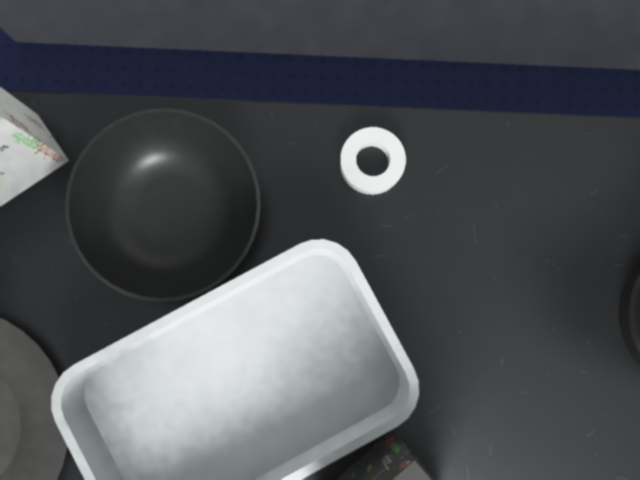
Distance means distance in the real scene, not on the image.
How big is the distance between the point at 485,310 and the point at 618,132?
21.2 cm

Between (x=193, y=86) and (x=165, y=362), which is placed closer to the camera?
(x=165, y=362)

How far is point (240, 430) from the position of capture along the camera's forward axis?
32.17 inches

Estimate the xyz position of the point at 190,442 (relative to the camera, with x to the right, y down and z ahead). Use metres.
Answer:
(-0.118, 0.185, 0.816)

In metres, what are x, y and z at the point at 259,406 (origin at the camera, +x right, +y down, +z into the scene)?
(-0.055, 0.152, 0.819)

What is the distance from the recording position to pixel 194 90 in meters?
1.695

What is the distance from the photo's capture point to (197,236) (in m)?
0.830

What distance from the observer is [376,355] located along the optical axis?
2.706 ft

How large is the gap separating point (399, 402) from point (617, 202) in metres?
0.282

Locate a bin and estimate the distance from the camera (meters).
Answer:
(243, 379), 0.821 meters

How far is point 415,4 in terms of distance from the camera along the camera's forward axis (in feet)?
4.615

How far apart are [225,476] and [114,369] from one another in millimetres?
141

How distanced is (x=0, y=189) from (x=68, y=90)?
37.44 inches

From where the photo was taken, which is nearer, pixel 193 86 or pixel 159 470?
pixel 159 470

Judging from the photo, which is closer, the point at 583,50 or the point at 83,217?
the point at 83,217

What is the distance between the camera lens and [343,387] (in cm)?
82.2

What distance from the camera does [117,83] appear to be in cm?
169.4

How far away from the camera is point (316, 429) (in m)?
0.818
